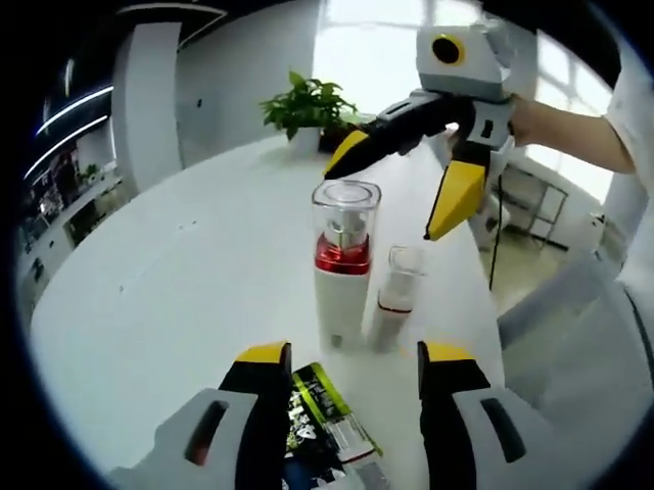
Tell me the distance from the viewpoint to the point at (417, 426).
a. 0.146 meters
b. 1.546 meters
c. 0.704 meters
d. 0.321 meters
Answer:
a
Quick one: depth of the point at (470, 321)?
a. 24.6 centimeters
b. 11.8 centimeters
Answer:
a
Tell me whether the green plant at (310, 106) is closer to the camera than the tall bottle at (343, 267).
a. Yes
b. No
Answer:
b
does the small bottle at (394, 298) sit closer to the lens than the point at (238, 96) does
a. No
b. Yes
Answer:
b
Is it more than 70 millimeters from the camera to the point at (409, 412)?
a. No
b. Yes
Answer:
b
